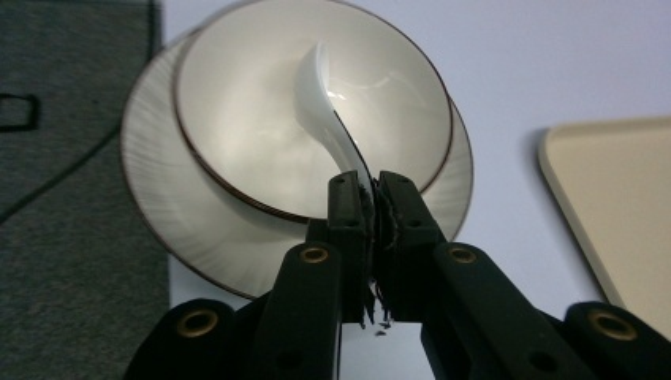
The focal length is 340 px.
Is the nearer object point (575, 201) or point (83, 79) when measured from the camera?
point (575, 201)

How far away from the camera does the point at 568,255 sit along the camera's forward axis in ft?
0.708

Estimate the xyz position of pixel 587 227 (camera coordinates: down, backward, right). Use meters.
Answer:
(0.024, -0.226, 0.167)

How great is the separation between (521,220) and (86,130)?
0.970 m

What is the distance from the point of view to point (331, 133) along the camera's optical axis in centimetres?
14.0

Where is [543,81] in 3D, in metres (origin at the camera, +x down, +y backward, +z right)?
(-0.092, -0.287, 0.175)

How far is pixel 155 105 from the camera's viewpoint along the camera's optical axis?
0.174 metres

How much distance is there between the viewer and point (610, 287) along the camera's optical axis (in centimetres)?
20.2

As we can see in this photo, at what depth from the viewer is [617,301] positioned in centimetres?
20.0

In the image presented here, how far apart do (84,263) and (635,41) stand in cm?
95.8

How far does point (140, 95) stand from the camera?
171mm

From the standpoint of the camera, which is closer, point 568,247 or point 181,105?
point 181,105

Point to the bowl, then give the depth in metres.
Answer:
(261, 119), 0.173 metres

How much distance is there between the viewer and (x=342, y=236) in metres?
0.079

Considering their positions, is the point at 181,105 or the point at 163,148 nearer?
the point at 181,105

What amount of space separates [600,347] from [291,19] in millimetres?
162

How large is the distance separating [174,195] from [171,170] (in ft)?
0.047

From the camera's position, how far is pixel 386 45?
167 mm

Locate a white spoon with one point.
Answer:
[326, 111]
